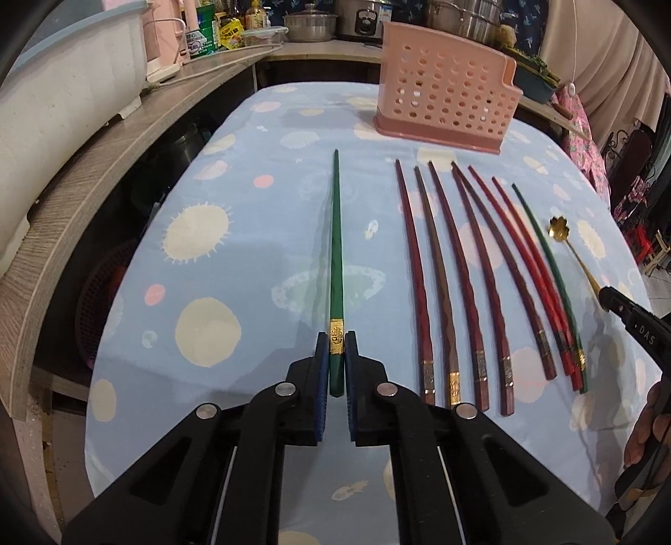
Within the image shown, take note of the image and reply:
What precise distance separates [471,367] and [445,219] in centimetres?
12.7

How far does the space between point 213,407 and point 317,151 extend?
0.853 ft

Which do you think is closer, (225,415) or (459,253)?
(225,415)

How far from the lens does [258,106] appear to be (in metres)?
0.334

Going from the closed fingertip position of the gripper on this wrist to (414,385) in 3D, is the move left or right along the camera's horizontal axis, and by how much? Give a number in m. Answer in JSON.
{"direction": "right", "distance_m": 0.047}

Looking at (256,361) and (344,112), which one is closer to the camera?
(256,361)

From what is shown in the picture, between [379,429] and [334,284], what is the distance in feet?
0.324

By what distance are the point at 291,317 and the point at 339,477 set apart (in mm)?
102

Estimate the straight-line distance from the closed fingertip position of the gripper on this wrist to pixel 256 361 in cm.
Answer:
5.3

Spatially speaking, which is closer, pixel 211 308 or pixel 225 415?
pixel 225 415

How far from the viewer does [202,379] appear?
13.3cm

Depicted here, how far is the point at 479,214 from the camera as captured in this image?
215 millimetres

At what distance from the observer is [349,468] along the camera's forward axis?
0.112m

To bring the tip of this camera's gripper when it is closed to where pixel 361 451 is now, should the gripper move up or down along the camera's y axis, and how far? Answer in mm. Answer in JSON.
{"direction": "down", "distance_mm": 65}

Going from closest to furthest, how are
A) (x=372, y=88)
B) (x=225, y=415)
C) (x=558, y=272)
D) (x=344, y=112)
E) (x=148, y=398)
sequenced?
(x=225, y=415), (x=148, y=398), (x=558, y=272), (x=344, y=112), (x=372, y=88)

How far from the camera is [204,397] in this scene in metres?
0.127

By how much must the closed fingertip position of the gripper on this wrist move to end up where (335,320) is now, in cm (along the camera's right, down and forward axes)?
(0.0, -0.9, 0.3)

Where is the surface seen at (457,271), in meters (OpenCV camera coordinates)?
(0.092, 0.000, 0.181)

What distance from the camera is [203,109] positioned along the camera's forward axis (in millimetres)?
456

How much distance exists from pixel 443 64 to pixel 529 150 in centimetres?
25.1

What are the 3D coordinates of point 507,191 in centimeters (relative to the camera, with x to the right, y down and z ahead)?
(19.8, -9.3, 24.1)

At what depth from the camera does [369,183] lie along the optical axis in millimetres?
228

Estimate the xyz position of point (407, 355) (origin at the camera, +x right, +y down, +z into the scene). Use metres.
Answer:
(0.043, 0.051, 0.147)

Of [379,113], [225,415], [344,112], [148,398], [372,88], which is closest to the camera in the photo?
[225,415]

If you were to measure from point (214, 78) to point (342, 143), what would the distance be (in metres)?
0.247

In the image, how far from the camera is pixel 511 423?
0.119m

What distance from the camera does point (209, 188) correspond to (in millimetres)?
223
